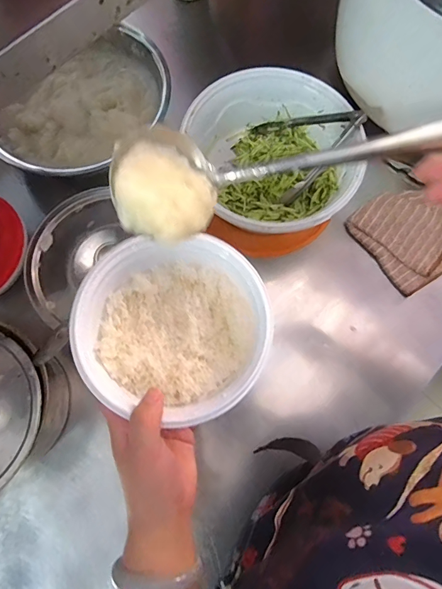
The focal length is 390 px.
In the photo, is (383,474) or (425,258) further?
(425,258)

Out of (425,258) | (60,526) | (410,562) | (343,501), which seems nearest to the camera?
(410,562)

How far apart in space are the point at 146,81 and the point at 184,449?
54.4 cm

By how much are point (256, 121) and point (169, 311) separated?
15.68 inches

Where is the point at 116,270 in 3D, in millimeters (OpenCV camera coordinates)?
(-97, -22, 361)

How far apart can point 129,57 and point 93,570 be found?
723mm

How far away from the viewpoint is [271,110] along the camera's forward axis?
1.978ft

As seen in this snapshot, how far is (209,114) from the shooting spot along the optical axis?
566 mm

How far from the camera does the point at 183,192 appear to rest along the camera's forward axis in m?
0.26

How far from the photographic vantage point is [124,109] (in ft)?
1.87

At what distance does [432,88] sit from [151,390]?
1.716 ft

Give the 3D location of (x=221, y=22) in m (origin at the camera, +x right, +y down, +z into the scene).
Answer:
(0.000, -0.561, 0.813)

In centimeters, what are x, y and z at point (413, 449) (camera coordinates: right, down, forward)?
(12.6, 10.1, 25.9)

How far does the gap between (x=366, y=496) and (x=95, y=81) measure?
0.65 metres

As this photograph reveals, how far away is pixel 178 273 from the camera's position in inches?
14.97

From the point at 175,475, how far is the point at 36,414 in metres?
0.20

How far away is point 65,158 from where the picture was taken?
56.1 centimetres

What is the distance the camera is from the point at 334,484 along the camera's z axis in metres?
0.28

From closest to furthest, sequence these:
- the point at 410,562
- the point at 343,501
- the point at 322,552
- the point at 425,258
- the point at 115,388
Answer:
the point at 410,562, the point at 322,552, the point at 343,501, the point at 115,388, the point at 425,258

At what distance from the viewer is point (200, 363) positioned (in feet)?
1.14

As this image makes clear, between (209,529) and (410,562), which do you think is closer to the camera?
(410,562)

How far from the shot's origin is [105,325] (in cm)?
35.8

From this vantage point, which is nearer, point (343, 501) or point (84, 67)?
point (343, 501)
